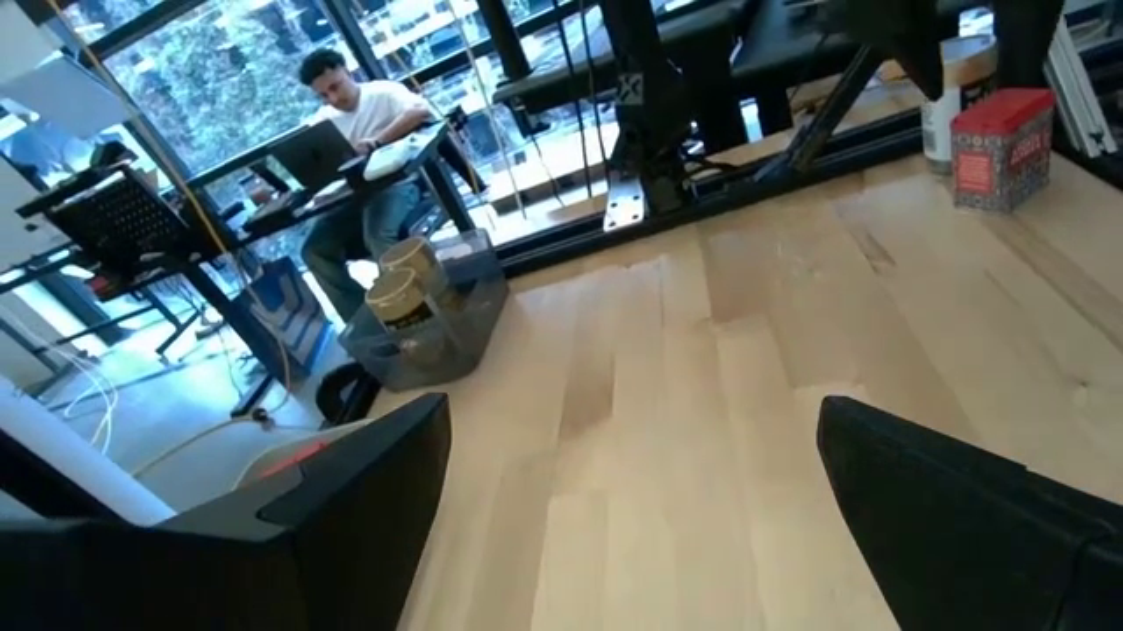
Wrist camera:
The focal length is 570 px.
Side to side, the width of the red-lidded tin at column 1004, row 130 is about 77 millimetres.
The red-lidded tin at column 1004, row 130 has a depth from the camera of 440 millimetres.
